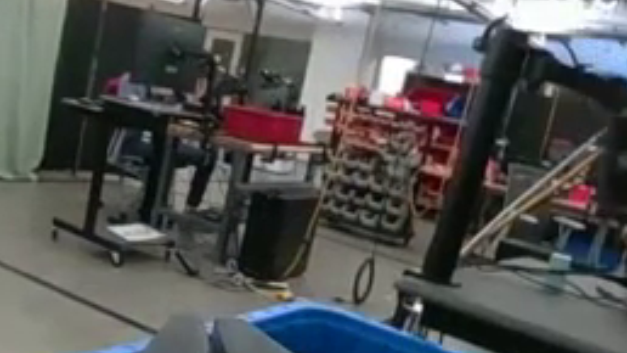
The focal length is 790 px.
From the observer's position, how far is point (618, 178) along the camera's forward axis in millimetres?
555

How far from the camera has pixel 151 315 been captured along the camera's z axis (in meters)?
4.172

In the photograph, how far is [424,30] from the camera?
6.273m

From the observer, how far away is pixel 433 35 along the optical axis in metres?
6.269

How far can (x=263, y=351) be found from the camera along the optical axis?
9.1 centimetres
